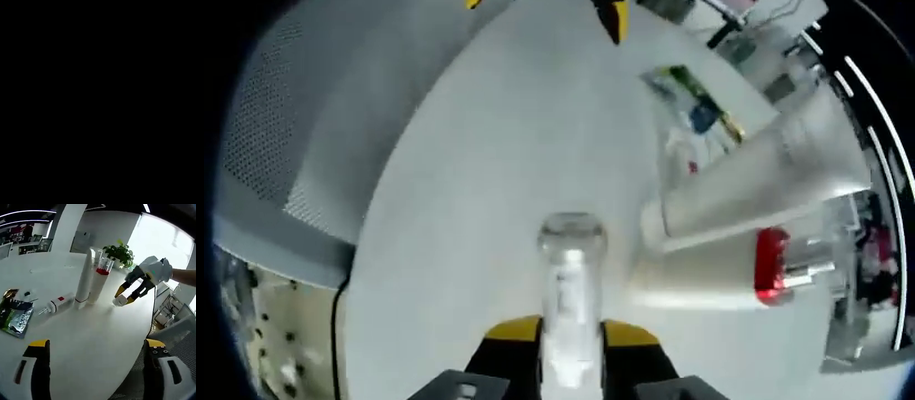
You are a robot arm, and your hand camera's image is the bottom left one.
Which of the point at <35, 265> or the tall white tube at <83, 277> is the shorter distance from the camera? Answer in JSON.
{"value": "tall white tube at <83, 277>"}

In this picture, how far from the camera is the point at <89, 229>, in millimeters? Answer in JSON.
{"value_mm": 2419}

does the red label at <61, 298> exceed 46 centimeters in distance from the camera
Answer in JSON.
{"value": false}

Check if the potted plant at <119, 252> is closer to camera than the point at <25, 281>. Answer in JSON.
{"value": false}

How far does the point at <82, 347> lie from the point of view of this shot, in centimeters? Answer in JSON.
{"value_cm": 18}

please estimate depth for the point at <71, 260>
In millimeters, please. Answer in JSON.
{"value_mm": 671}

